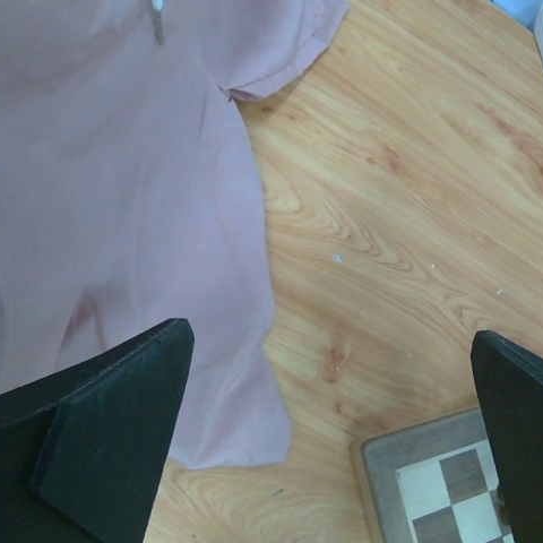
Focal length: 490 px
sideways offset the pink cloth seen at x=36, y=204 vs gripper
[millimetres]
Left by 122 mm
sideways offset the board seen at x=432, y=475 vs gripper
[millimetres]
Right by 68 mm
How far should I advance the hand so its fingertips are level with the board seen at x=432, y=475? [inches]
1.1 in
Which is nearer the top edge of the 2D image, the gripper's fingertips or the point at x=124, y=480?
The gripper's fingertips
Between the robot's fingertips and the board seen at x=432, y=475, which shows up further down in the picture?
The board seen at x=432, y=475
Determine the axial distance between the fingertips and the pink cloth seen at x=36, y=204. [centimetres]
6.6 cm
